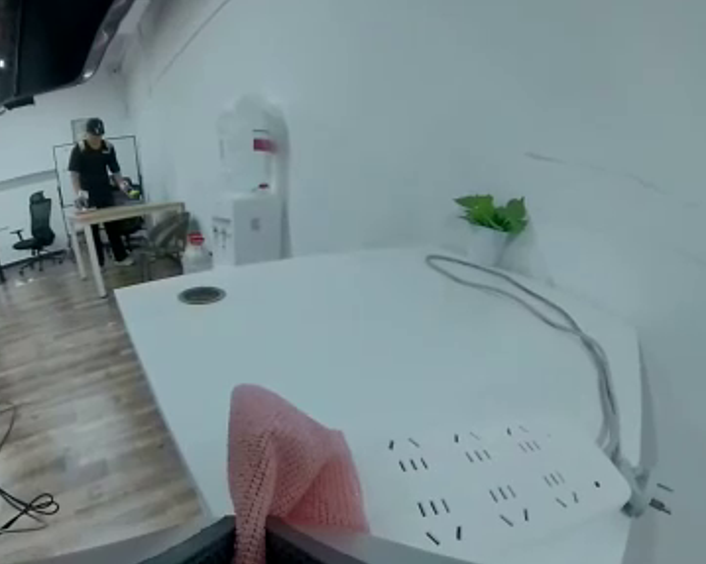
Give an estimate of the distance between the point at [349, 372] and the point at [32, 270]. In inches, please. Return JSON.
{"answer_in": 224.9}

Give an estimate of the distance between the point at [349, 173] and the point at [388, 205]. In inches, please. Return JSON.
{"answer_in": 9.3}

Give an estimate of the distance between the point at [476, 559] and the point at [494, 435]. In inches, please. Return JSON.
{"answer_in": 3.4}

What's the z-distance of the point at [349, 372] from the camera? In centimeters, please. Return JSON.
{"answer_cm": 26.2}

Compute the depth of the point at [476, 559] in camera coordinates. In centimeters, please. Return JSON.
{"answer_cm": 9.3}

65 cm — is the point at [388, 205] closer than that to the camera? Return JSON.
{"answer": false}

